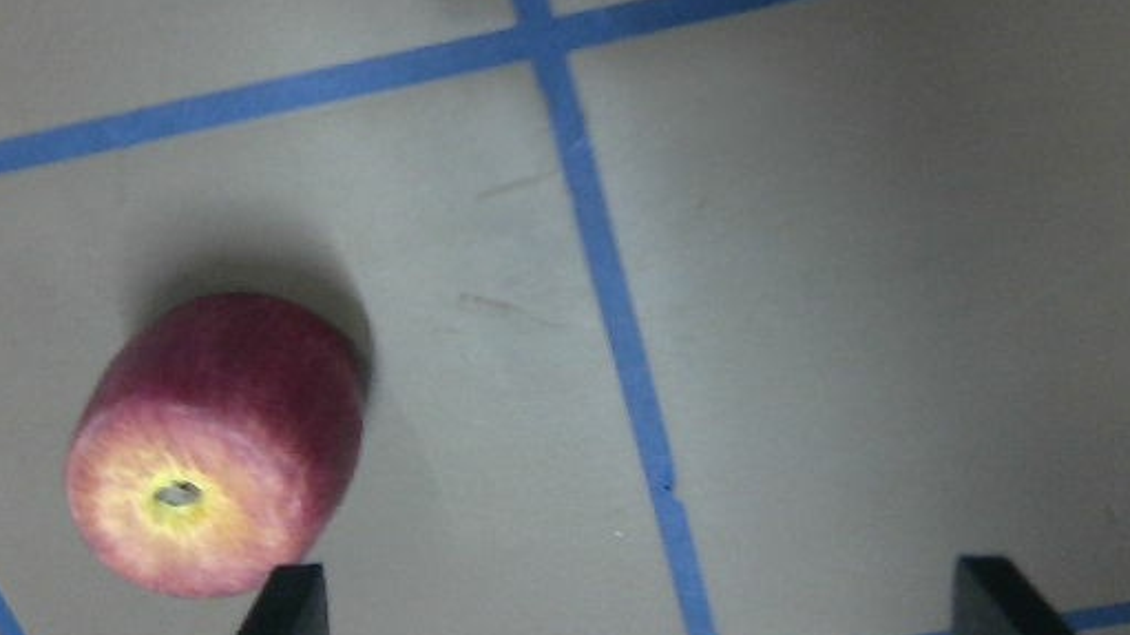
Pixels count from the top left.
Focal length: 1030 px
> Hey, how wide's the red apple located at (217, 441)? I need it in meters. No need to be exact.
0.07 meters.
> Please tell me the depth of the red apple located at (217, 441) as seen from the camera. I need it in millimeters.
249 millimeters.
